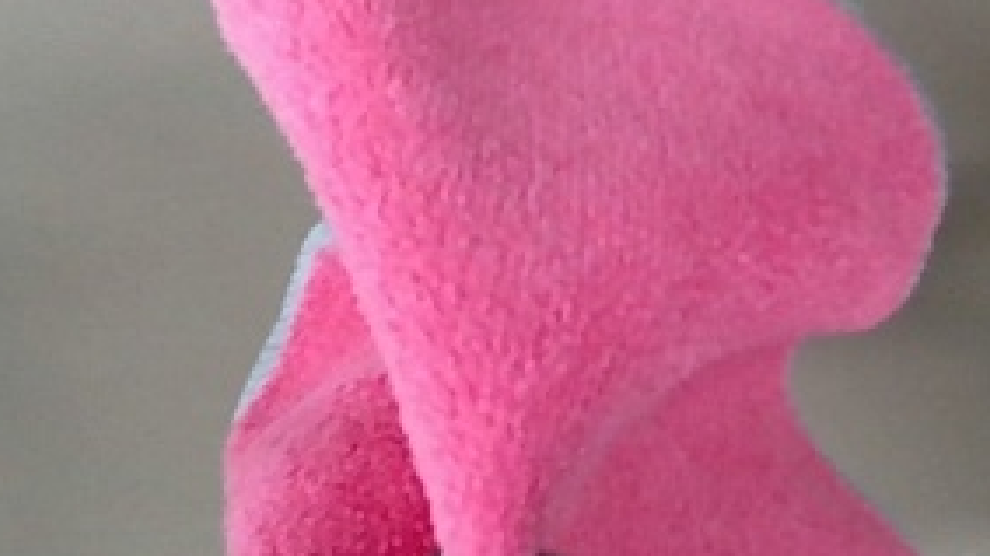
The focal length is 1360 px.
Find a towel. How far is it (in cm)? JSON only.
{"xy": [610, 155], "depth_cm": 16.5}
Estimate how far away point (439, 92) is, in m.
0.16
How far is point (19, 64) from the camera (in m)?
0.50
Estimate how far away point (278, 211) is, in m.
0.48
